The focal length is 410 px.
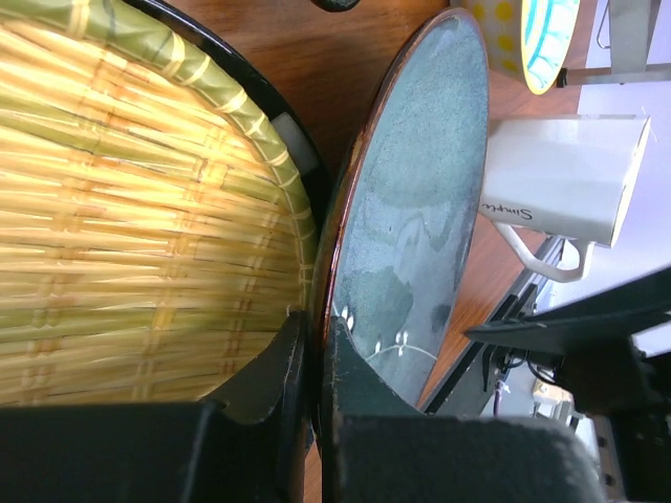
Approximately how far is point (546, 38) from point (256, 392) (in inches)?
12.24

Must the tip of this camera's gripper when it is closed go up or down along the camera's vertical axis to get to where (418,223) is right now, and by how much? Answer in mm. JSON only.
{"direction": "up", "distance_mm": 41}

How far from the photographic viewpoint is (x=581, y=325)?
230 mm

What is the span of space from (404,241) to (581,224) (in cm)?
10.7

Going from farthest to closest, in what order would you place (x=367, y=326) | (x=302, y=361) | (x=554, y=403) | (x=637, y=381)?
1. (x=554, y=403)
2. (x=637, y=381)
3. (x=367, y=326)
4. (x=302, y=361)

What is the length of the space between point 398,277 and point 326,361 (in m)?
0.125

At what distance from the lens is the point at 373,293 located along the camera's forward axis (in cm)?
20.0

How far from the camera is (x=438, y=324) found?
275mm

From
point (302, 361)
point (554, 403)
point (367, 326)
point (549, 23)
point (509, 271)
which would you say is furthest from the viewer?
point (554, 403)

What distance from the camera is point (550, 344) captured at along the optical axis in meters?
0.255

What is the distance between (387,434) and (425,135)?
0.180m

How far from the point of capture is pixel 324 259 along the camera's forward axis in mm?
116

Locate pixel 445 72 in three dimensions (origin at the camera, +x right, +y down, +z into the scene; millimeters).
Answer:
(45, -80, 177)

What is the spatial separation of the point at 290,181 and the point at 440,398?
13.85 inches

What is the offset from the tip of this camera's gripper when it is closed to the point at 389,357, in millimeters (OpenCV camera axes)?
(35, 34, 85)

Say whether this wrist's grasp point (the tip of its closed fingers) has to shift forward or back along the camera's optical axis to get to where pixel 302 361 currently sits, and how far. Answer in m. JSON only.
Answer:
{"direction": "back", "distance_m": 0.050}

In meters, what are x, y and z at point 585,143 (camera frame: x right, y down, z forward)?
(0.136, -0.063, 0.226)

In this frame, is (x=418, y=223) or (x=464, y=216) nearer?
(x=418, y=223)

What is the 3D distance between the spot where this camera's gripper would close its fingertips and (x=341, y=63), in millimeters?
119

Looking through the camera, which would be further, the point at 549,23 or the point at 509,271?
the point at 509,271

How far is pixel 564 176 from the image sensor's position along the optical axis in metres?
0.225

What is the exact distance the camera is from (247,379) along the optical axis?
0.282 ft

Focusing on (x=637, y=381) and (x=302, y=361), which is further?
(x=637, y=381)

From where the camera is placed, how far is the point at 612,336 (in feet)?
0.781

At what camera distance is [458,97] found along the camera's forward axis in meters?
0.198

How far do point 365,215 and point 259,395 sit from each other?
0.357 feet

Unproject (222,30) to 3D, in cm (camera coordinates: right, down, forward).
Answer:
(-4.0, -7.6, 13.7)
